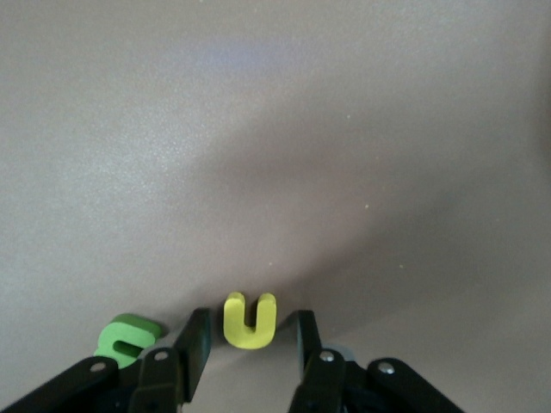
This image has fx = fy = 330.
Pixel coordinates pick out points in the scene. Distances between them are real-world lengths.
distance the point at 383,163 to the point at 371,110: 0.024 m
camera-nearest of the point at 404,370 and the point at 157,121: the point at 404,370
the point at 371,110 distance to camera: 0.145 m
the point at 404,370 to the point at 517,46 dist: 0.142 m
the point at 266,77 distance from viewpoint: 0.143 m
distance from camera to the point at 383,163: 0.149 m
